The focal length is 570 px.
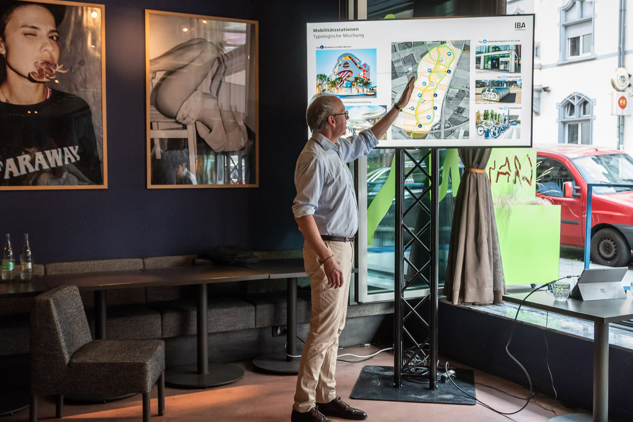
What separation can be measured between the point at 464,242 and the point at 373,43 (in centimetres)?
147

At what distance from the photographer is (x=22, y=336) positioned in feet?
11.5

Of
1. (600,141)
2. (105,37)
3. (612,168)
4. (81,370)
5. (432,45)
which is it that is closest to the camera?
(81,370)

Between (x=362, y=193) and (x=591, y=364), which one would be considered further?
(x=362, y=193)

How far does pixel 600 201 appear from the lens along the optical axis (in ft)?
18.5

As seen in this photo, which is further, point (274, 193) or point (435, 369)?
point (274, 193)

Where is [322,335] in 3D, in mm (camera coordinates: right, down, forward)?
(34, 641, 2951)

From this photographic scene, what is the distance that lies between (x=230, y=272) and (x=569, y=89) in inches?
400

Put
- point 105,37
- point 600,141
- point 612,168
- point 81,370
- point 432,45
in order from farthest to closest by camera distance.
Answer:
1. point 600,141
2. point 612,168
3. point 105,37
4. point 432,45
5. point 81,370

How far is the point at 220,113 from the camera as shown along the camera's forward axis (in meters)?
4.42

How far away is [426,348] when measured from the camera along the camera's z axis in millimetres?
4283

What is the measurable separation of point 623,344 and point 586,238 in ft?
3.23

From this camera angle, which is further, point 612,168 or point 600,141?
point 600,141

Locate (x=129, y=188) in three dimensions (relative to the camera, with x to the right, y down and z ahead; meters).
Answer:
(-1.36, -0.16, 4.20)

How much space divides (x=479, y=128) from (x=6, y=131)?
3045mm

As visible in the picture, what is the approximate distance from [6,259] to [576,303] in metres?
3.16

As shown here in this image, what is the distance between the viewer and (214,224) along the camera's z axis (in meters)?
4.50

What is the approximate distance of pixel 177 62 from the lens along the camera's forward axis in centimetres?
426

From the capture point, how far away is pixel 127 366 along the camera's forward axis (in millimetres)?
2832

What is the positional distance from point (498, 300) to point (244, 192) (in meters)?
2.10

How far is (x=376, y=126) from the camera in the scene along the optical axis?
333 centimetres

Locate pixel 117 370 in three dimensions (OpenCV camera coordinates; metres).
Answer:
(-0.97, 0.78, 2.83)

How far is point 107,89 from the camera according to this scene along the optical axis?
4070mm
